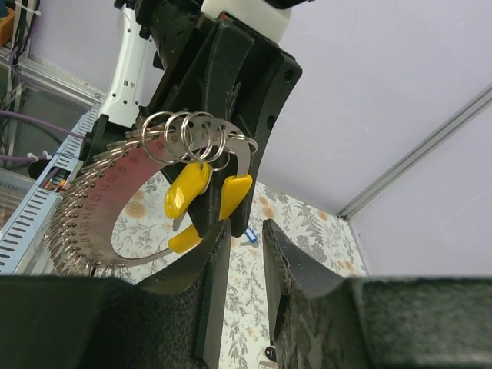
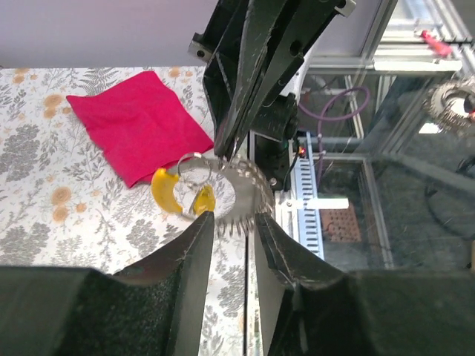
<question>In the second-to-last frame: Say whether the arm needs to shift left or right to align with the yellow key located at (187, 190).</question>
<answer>Left</answer>
